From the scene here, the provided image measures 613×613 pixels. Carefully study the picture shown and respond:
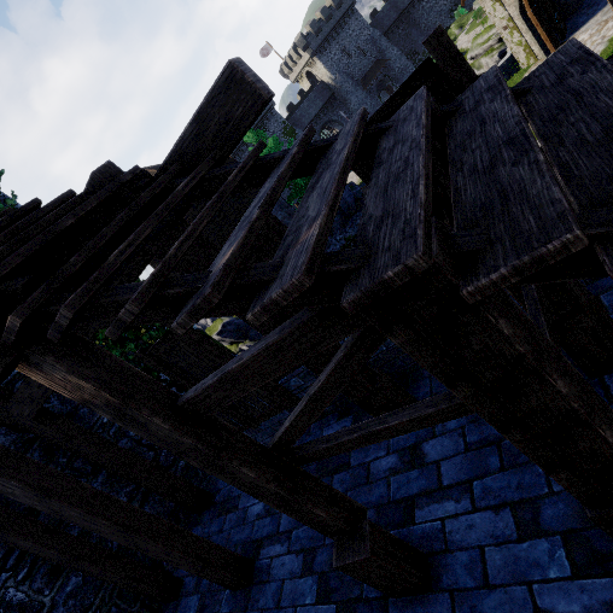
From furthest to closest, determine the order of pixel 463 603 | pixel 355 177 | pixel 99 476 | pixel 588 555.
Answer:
pixel 355 177, pixel 99 476, pixel 463 603, pixel 588 555

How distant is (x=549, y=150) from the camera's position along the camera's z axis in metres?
1.63

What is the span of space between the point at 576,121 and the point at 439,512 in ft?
10.6

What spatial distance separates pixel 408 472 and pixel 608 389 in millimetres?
1963

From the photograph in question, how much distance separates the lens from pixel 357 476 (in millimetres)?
4534

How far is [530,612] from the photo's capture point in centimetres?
250

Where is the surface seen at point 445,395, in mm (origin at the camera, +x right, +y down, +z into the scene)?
(769, 495, 2115)

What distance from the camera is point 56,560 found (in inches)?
209

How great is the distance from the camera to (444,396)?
83.3 inches

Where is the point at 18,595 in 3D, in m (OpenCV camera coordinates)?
(-4.01, 4.04, 5.19)

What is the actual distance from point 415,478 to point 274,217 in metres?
3.02

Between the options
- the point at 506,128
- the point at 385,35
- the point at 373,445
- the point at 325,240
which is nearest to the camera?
the point at 325,240

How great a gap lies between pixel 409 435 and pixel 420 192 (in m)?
3.53

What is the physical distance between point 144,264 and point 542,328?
139 inches

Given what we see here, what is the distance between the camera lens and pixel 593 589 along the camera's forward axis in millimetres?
2356

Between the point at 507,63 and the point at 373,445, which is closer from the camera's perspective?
the point at 373,445

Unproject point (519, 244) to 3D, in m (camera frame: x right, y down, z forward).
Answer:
(0.62, -0.18, 1.13)

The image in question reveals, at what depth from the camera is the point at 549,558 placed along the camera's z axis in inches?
103

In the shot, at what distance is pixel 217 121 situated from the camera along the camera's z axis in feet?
10.2

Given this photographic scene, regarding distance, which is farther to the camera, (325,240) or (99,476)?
(99,476)

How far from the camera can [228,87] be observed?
2969 millimetres

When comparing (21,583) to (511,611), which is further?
(21,583)

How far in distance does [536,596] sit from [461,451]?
4.21ft
